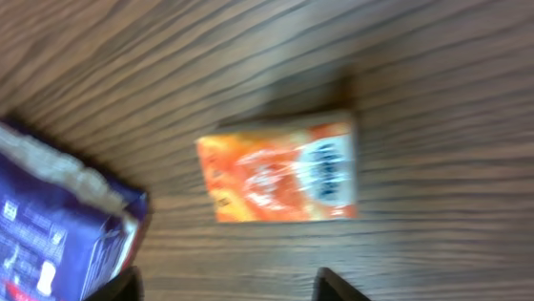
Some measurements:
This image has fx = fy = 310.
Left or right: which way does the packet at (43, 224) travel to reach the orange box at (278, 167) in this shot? right
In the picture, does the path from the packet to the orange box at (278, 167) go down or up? up
